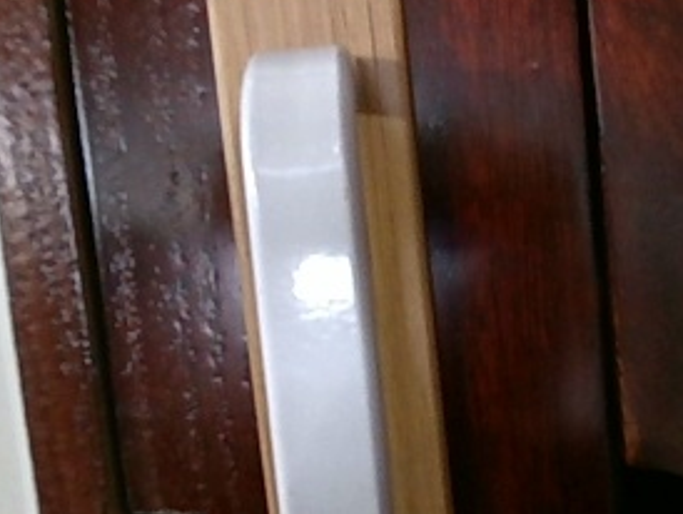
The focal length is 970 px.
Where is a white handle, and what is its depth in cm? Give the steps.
Position in the image: (302, 143)
Edge pixels: (272, 473), (384, 462)
Apparent size = √((384 − 272)² + (473 − 462)²) = 113 px
Real size ≈ 1.5 cm
Depth = focal length × real size / apparent size = 970 × 1.5 / 113 = 12.9 cm
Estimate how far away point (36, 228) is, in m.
0.152
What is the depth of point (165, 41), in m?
0.148
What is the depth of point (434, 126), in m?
0.149
